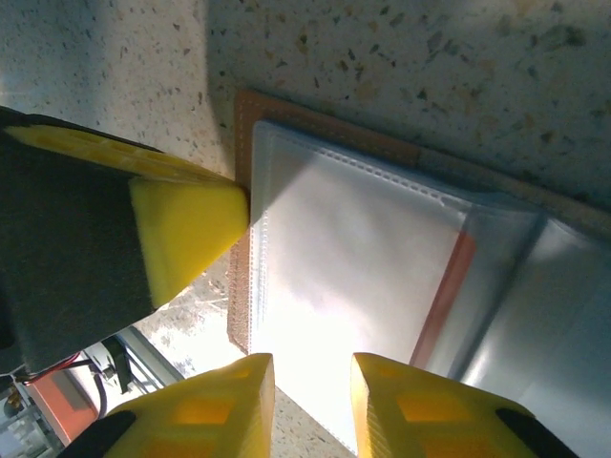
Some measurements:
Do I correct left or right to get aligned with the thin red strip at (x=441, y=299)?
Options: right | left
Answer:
right
